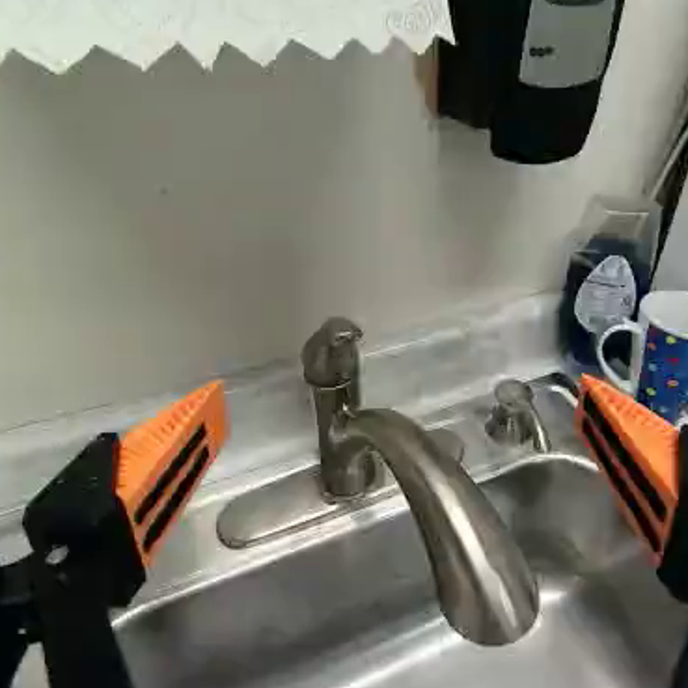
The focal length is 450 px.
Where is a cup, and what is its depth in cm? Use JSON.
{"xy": [681, 332], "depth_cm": 46.1}
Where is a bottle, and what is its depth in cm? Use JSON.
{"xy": [610, 269], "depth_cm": 49.9}
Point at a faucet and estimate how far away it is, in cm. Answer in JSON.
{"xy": [485, 584], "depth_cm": 22.0}
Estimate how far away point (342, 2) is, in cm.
17.6
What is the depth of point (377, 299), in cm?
50.5
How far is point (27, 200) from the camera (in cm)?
33.7
